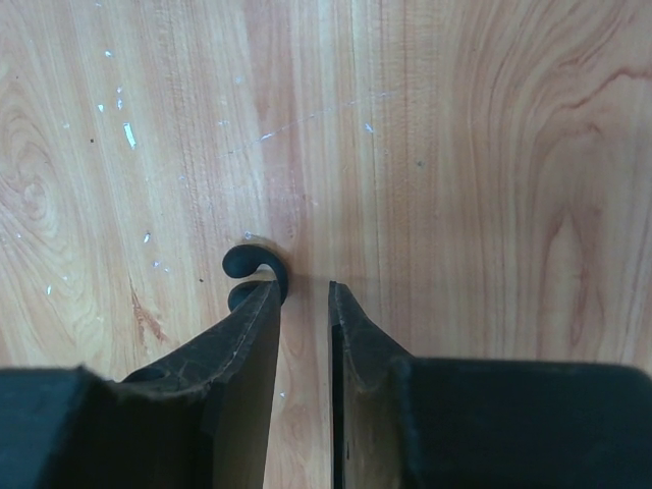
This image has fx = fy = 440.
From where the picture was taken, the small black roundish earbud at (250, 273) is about 15.9 cm away.
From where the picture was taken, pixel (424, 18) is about 12.7 cm away.
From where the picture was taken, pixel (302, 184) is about 14.8 cm away.
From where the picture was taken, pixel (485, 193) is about 14.1 cm away.
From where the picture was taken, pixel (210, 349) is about 8.8 cm away.
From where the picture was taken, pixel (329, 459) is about 18.7 cm away.
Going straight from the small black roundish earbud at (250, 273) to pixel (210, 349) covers 7.2 cm.
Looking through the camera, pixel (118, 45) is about 14.1 cm away.
